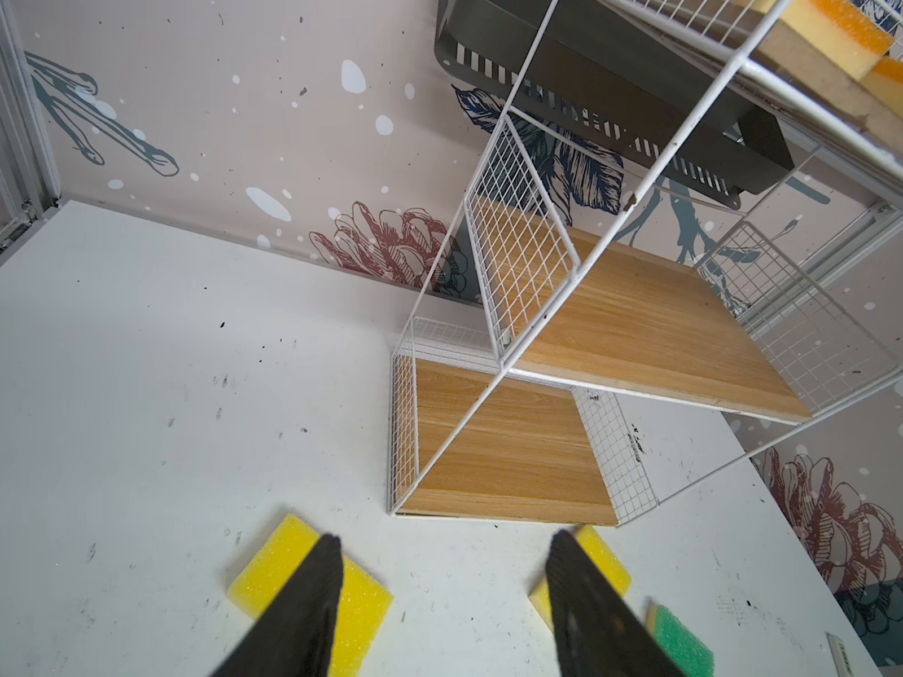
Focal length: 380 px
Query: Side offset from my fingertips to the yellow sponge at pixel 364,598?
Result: left 6.4 centimeters
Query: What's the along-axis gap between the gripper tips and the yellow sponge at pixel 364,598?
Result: around 13.1 centimeters
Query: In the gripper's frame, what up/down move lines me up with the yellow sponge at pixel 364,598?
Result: down 24.4 centimeters
